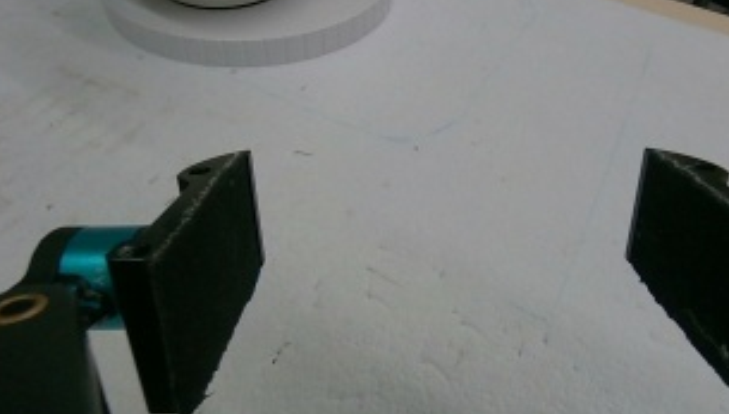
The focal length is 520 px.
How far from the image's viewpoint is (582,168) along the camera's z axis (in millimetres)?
221

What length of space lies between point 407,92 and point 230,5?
0.349ft

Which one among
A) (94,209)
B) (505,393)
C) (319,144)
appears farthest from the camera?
(319,144)

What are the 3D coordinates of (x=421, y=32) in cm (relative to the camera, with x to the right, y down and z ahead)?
(3.3, -9.9, 29.3)

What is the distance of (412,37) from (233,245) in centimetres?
22.1

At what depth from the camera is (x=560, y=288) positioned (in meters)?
0.180

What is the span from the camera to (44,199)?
8.16 inches

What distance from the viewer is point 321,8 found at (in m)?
0.282

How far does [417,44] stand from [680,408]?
213 millimetres

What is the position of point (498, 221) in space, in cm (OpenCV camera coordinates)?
(5.3, 0.6, 20.1)

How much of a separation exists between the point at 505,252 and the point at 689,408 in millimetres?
76

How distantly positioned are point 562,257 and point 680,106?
127 mm

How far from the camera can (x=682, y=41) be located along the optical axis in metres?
0.292

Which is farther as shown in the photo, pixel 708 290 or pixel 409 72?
pixel 409 72

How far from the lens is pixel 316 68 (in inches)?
10.53

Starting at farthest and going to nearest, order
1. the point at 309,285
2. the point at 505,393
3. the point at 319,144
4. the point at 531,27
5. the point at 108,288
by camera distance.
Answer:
the point at 531,27 → the point at 319,144 → the point at 309,285 → the point at 505,393 → the point at 108,288

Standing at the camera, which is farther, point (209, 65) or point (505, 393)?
point (209, 65)

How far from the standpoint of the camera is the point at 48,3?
30.7 cm

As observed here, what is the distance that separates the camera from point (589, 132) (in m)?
0.237

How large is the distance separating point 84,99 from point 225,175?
187 millimetres

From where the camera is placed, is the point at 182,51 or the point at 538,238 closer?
the point at 538,238

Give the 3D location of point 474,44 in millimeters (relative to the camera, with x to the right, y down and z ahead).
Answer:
(62, -91, 286)

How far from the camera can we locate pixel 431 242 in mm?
194
